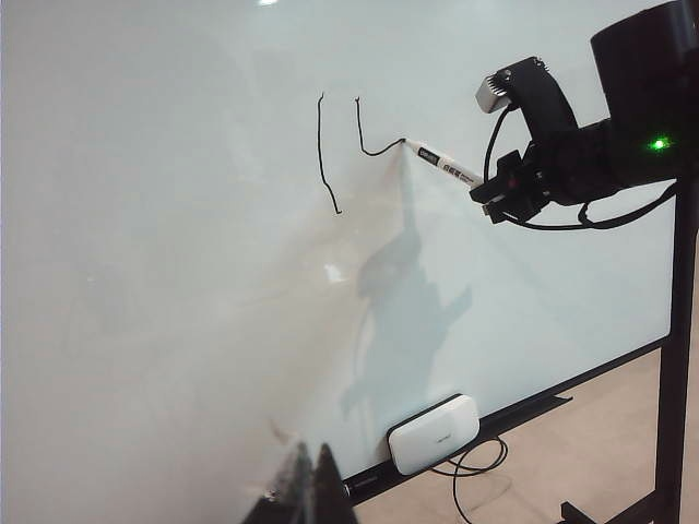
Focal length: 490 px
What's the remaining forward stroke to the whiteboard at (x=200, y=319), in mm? The whiteboard at (x=200, y=319) is 345 millimeters ahead.
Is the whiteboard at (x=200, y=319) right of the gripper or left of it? Looks like left.
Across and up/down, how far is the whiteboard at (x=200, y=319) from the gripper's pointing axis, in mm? Go 154 millimeters left and 213 millimeters down.
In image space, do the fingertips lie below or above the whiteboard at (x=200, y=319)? In the picture, the fingertips are below the whiteboard at (x=200, y=319).
